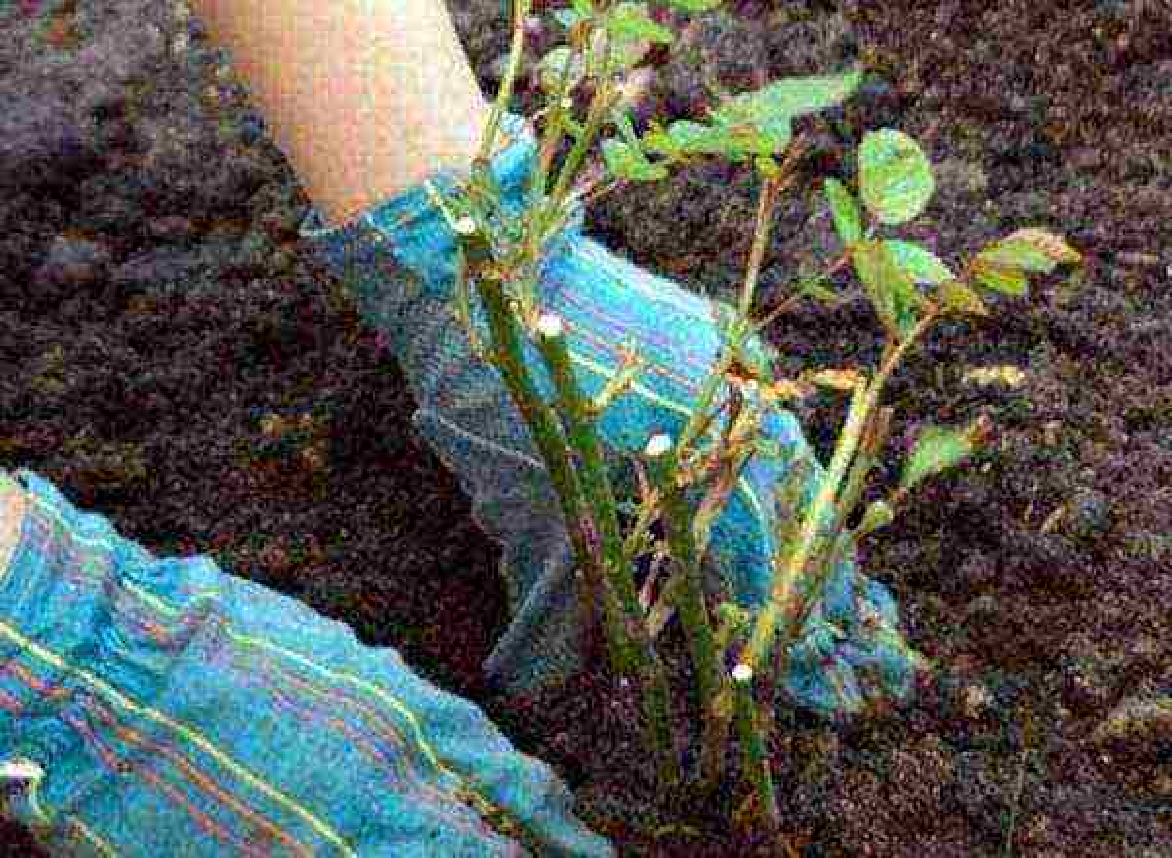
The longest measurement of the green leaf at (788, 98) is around 3.9 cm.
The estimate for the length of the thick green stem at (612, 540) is 13.0 cm.
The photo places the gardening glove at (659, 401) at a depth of 74.4 cm.
